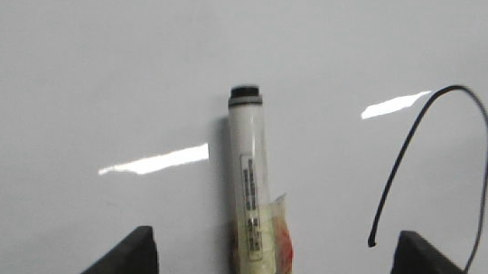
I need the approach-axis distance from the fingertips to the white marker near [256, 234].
0.062 metres
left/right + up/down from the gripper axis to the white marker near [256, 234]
left by 0.008 metres, down by 0.033 metres
